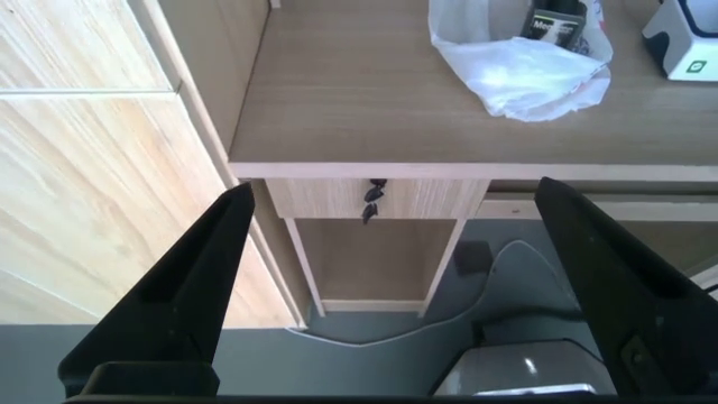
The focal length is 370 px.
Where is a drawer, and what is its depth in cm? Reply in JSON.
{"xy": [307, 198], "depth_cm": 49.4}
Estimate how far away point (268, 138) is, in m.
0.435
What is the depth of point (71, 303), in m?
0.796
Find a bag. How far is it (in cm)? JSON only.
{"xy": [534, 82], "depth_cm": 41.4}
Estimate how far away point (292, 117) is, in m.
0.454
